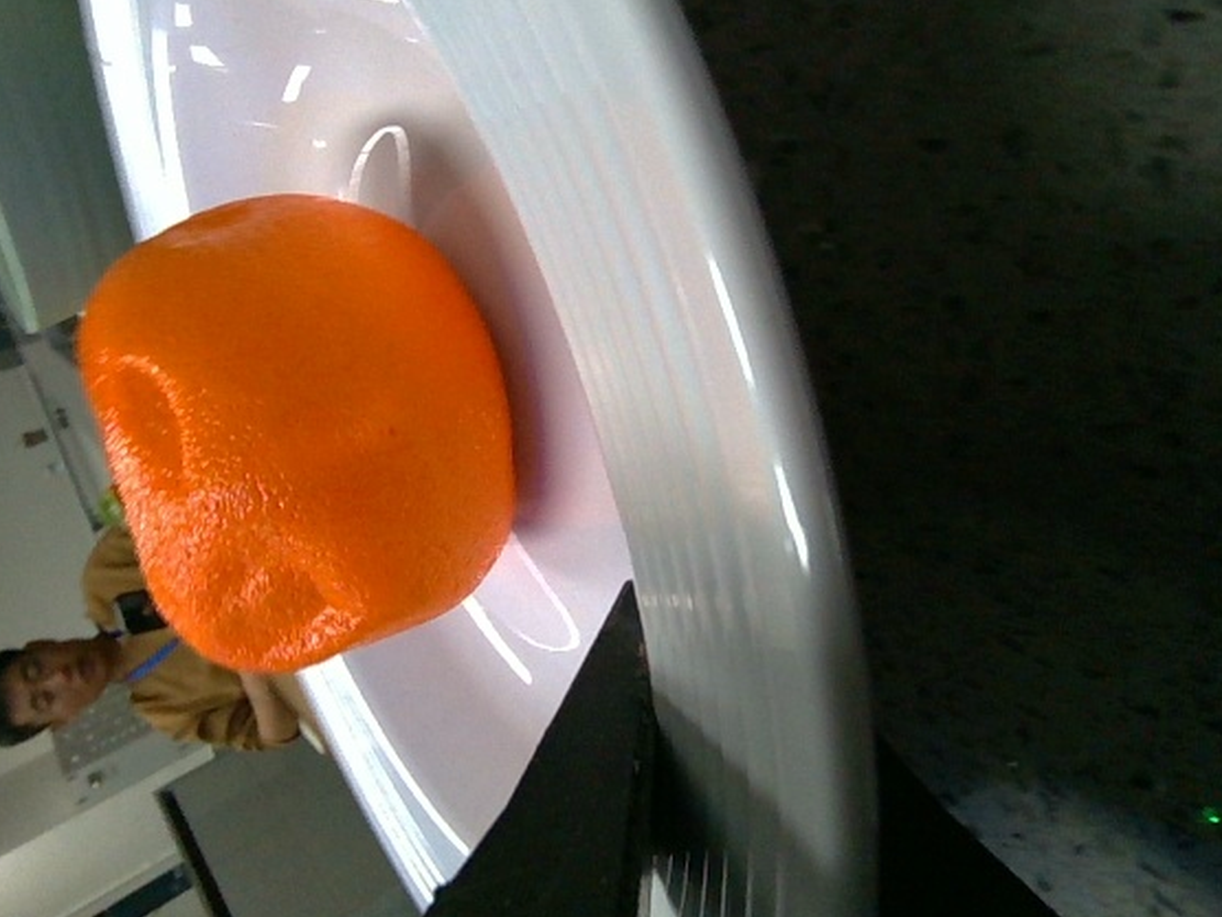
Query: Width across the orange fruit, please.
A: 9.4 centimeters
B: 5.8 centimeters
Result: B
